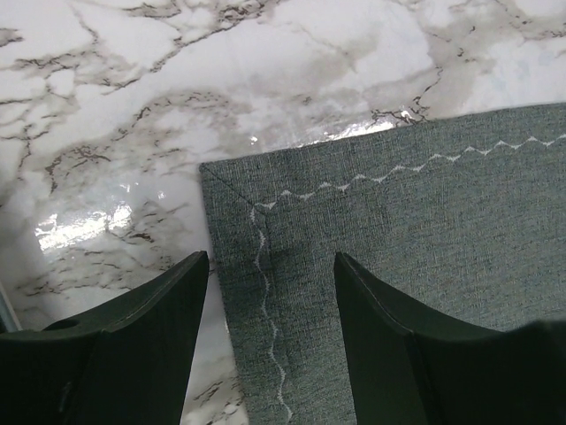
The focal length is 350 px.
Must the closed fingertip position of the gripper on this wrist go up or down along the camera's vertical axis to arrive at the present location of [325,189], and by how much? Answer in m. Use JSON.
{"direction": "up", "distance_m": 0.032}

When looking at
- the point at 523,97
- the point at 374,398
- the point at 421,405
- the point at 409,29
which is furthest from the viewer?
the point at 523,97

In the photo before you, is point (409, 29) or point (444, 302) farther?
point (444, 302)

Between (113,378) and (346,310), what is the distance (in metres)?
0.078

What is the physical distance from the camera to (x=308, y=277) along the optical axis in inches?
6.84

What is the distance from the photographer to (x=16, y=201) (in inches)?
5.41

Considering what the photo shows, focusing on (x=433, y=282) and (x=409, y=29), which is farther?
(x=433, y=282)

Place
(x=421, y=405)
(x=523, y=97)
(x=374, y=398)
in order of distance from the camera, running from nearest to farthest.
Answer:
(x=421, y=405) < (x=374, y=398) < (x=523, y=97)

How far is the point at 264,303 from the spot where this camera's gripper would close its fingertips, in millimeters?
31

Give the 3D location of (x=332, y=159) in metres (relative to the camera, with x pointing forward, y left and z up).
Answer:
(0.168, -0.023, 0.028)

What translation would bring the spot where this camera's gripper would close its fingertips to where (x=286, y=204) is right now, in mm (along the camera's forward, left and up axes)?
(16, -7, 25)

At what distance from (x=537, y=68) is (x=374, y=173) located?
0.376 feet

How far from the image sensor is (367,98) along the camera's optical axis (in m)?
0.168

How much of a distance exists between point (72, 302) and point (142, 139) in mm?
76

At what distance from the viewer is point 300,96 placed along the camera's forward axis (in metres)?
0.160

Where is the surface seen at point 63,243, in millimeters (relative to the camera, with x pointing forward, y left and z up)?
(144, 93, -11)

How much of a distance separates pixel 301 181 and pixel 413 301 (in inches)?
3.46

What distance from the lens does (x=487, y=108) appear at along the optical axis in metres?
0.186

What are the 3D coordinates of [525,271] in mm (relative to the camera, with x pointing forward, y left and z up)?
(208, -146, -33)

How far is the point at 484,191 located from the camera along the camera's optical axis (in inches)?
7.60

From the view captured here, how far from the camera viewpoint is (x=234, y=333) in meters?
0.167

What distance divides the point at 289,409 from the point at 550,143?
211mm

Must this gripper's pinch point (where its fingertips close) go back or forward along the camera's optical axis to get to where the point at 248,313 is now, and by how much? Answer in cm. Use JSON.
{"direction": "forward", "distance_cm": 1.9}

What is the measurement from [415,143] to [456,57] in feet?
0.164

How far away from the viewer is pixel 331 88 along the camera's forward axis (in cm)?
16.3

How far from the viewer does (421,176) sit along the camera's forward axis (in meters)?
0.182

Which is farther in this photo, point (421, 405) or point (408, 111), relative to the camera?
point (408, 111)
